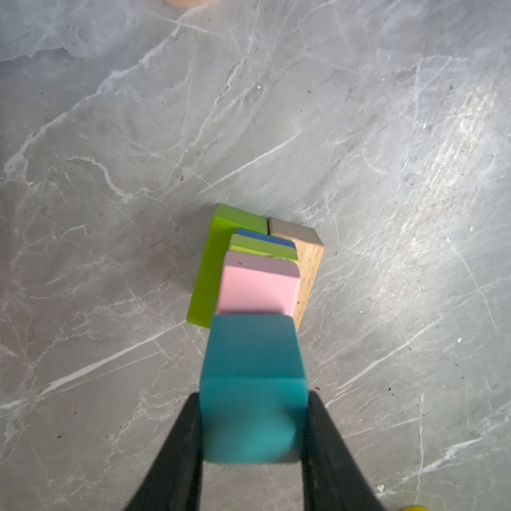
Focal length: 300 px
I'd like to know the distance between the teal cube at (x=253, y=385) and the pink brick at (x=259, y=287).
Answer: 3.6 cm.
Is the pink brick at (x=259, y=287) or the teal cube at (x=253, y=385) the nearer one?
Answer: The teal cube.
Hey, how wide's the teal cube at (x=253, y=385)?
Answer: 2.9 cm.
How far does the lime green brick at (x=244, y=245) lie from the point of view of this shot?
Answer: 12.7 cm.
